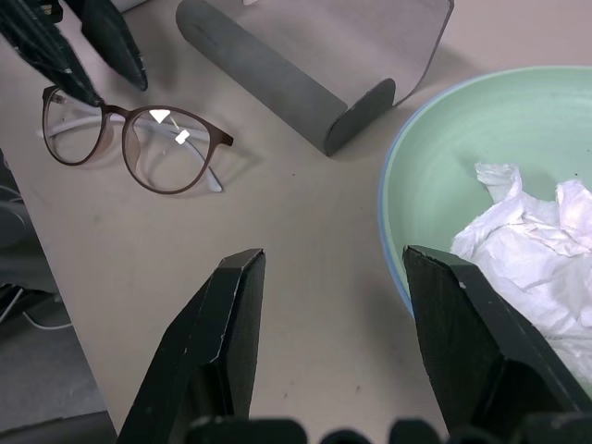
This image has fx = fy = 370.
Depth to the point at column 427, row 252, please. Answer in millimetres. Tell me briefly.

Roughly 81 millimetres from the viewpoint.

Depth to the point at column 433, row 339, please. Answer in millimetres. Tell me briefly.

Roughly 73 millimetres from the viewpoint.

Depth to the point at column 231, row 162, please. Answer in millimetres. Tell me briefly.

Roughly 174 millimetres from the viewpoint.

